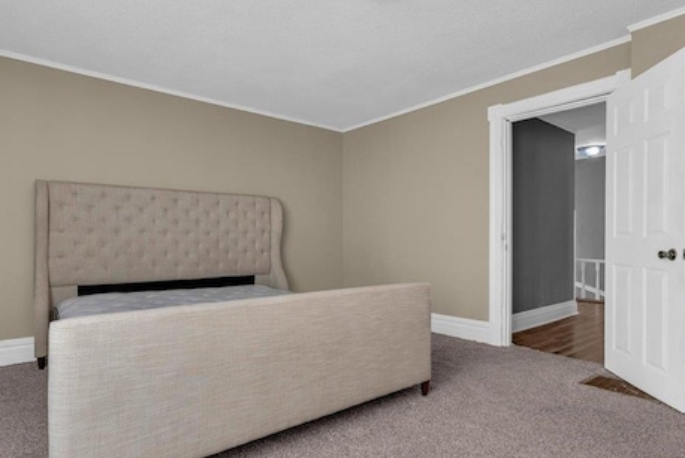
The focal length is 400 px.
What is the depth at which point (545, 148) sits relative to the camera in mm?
5160

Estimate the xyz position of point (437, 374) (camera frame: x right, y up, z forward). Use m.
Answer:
(0.64, -1.03, 2.88)

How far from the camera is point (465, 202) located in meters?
3.97

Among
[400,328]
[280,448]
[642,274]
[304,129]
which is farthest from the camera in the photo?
[304,129]

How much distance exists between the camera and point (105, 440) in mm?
1238

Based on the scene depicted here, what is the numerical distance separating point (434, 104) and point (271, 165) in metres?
1.79

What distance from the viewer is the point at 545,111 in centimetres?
356

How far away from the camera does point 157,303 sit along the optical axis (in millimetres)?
2674

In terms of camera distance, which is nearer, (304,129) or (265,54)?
(265,54)

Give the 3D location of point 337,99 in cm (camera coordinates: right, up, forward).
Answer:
(-8, 129, 411)

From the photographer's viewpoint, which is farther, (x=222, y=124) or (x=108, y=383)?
(x=222, y=124)

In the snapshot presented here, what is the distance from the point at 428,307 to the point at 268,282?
214 centimetres

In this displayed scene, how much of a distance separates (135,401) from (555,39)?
3.42 metres

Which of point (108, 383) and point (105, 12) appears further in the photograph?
point (105, 12)

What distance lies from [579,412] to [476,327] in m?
1.55

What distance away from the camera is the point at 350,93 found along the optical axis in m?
3.96

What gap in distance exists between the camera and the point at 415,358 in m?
2.37

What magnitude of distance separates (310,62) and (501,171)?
1891 mm

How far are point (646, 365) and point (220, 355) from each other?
2592 mm

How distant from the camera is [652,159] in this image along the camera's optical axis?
2.69 metres

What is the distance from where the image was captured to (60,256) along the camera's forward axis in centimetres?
284

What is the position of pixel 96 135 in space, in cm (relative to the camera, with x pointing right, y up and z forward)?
(-209, 79, 319)

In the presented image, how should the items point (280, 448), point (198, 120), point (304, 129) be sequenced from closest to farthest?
point (280, 448)
point (198, 120)
point (304, 129)
